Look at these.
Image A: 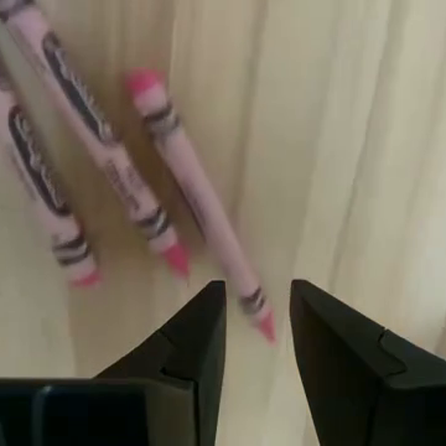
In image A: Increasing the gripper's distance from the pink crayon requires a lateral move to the right.
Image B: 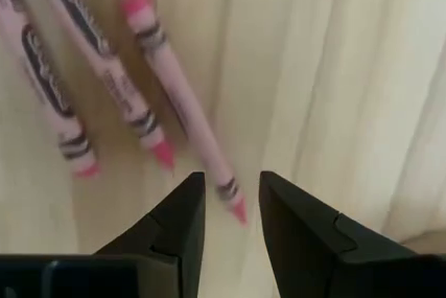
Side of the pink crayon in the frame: left.
